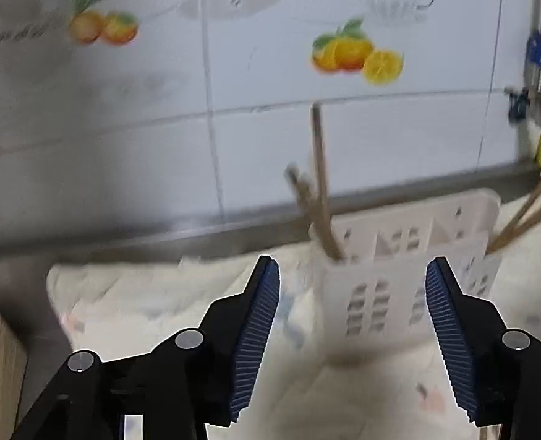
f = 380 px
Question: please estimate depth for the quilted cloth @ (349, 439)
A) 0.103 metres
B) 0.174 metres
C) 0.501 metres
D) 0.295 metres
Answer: D) 0.295 metres

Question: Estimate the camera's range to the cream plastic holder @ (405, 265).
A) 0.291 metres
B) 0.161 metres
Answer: A) 0.291 metres

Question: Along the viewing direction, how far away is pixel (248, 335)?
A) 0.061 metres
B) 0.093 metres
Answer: B) 0.093 metres

